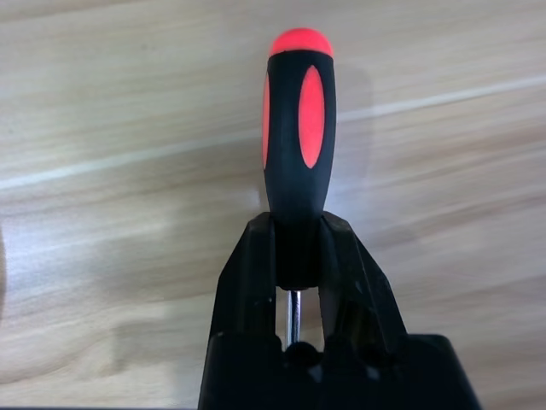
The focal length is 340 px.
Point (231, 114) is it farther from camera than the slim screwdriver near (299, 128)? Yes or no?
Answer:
Yes
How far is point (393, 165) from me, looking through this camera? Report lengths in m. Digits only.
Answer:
0.131
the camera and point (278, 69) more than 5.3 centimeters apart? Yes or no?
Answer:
Yes
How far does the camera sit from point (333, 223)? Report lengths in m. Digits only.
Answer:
0.107
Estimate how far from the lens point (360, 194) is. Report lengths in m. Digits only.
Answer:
0.130
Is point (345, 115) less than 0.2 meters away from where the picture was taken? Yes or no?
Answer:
Yes
